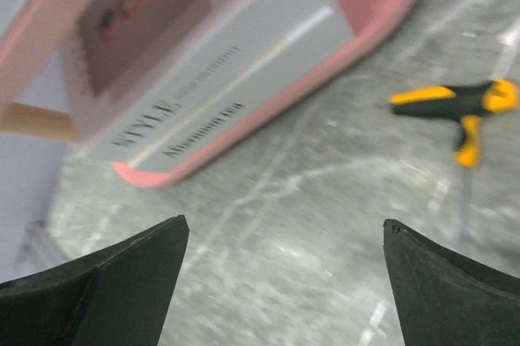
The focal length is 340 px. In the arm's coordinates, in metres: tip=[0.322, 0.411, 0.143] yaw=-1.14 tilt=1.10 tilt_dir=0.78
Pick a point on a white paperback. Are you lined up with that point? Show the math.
White paperback: pixel (321, 34)
Where the gripper would land if lowered straight down: (382, 225)
Offset right in the picture: about -0.014 m
Offset up in the picture: about 0.125 m
Picture right, in the arm's axes = (cos(yaw), sin(yaw)) = (cos(-1.14), sin(-1.14)) = (0.418, -0.909)
Picture up, in the arm's axes = (-sin(yaw), cos(yaw)) = (0.909, 0.418)
Move = offset right * picture right + offset up * picture up = -0.014 * (0.418, -0.909) + 0.125 * (0.909, 0.418) = (0.108, 0.065) m
Target = tip + move = (0.322, 0.411) + (0.108, 0.065) = (0.430, 0.476) m
Distance to move = sqrt(0.108^2 + 0.065^2) = 0.126 m
Lined up (within 0.02 m)? 0.126 >= 0.02, so no
